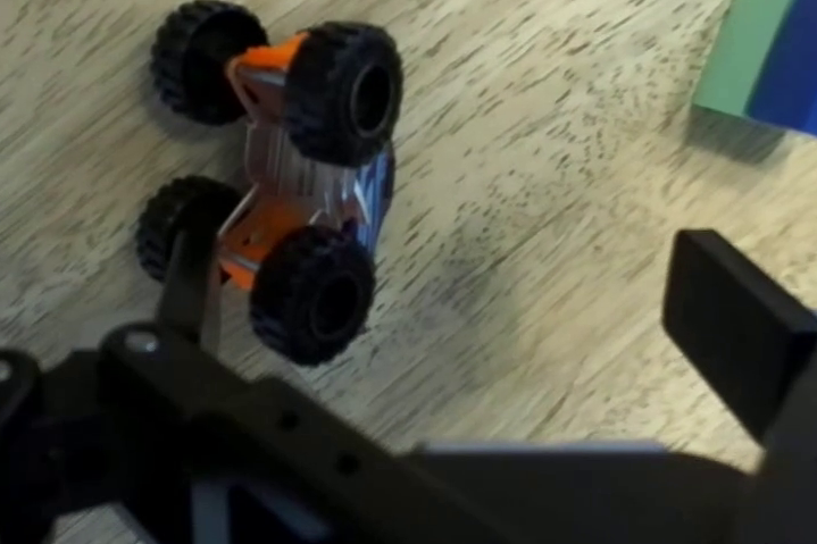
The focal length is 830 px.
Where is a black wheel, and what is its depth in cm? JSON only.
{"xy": [209, 28], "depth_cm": 17.7}
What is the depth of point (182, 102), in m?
0.182
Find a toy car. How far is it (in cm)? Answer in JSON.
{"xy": [315, 88], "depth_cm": 15.1}
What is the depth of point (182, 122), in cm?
19.8
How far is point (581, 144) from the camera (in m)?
0.217
